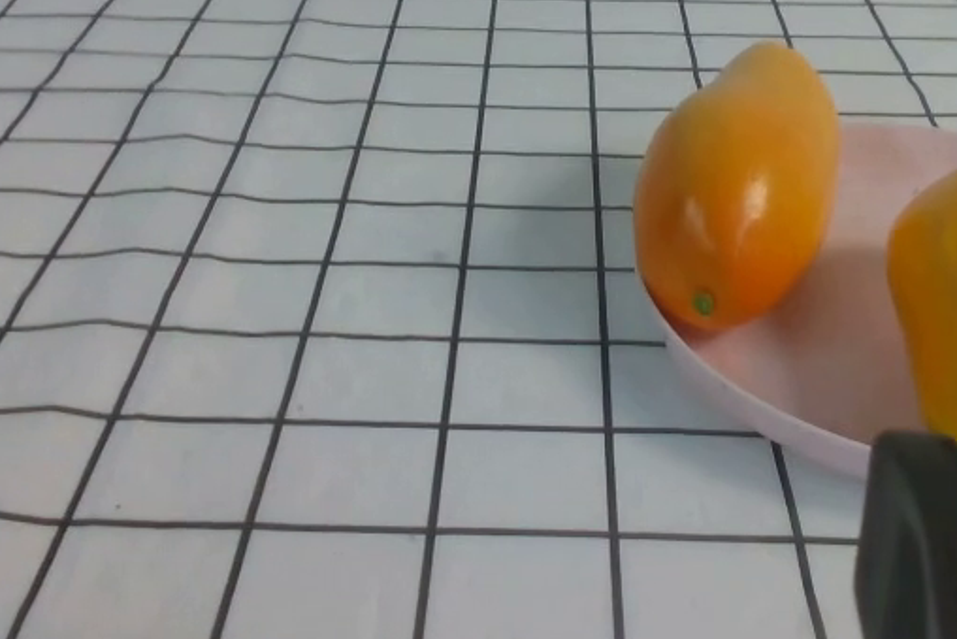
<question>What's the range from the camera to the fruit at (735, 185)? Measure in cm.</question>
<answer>around 32.8 cm</answer>
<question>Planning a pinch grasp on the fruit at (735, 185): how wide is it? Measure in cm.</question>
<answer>around 5.9 cm</answer>
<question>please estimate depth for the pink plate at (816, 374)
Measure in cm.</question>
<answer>around 35.0 cm</answer>
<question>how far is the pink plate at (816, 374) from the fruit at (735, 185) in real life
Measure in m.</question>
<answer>around 0.067 m</answer>
